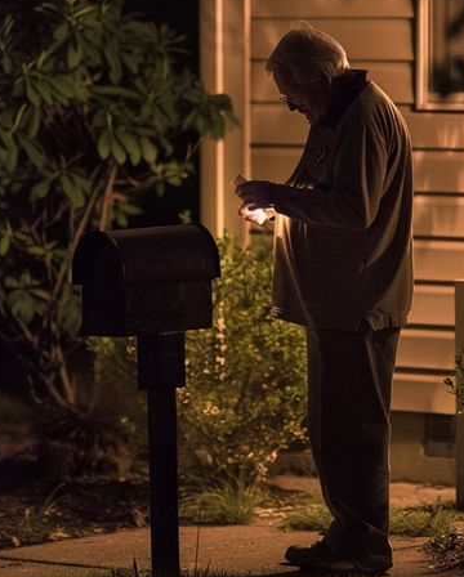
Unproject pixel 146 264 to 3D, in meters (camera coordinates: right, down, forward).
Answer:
(-0.29, -0.08, 13.27)

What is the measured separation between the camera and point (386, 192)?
14025 millimetres

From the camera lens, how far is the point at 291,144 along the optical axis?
19.3 metres

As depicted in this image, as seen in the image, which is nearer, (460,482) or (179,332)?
(179,332)

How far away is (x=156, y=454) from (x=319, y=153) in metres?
1.39

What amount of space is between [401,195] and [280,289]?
2.07 feet

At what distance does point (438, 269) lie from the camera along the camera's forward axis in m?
18.7

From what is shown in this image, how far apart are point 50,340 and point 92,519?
7.09ft

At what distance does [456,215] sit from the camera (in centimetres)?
1858

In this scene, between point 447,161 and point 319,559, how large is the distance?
14.9 feet

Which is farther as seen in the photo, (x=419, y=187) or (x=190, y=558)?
(x=419, y=187)

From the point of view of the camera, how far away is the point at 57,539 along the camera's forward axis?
55.9 feet

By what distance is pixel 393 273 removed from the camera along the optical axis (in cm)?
1410

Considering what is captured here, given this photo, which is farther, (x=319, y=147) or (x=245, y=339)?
(x=245, y=339)

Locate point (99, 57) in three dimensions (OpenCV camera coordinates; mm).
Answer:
(-631, -1105, 18676)

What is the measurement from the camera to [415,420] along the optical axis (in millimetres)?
18886

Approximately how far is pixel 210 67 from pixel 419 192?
1.34 m

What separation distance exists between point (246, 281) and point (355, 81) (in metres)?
4.23

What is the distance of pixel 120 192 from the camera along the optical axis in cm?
2003

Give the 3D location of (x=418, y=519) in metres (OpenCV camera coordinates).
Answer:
(0.79, 0.98, 16.67)

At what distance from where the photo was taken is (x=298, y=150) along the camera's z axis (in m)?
19.3
